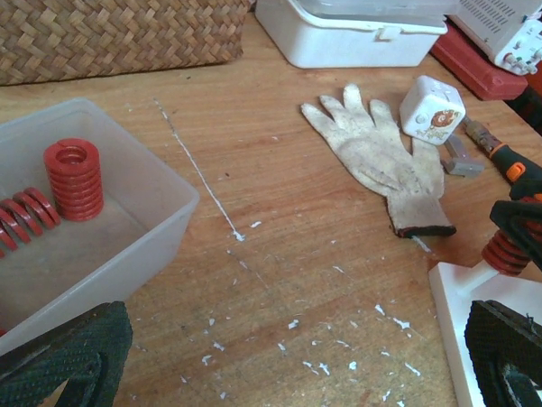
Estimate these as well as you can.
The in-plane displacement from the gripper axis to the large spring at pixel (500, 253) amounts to 145 mm right and 74 mm down.
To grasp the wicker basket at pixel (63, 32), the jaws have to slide left.
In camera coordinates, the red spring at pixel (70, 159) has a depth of 218 mm.
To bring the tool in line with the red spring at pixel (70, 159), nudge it left.
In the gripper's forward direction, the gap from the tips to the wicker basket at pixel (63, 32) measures 240 mm.
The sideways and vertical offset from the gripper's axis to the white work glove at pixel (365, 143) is 75 mm right and 46 mm down.
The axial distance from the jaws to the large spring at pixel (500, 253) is 138 mm.
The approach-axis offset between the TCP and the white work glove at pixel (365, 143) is 310 mm.
